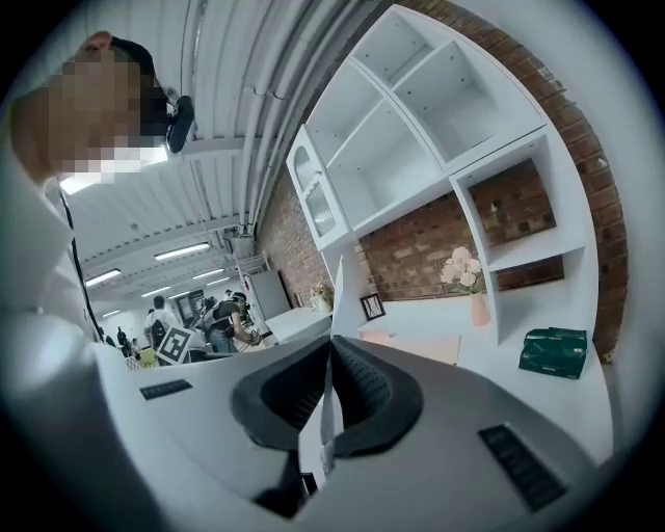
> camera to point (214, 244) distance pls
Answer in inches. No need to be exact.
137 inches
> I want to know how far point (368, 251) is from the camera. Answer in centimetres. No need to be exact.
102 centimetres
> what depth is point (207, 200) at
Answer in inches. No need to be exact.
86 inches
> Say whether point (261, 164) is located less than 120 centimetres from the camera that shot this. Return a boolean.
false
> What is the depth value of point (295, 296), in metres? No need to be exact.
2.51 metres
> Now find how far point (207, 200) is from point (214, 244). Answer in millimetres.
1680 millimetres
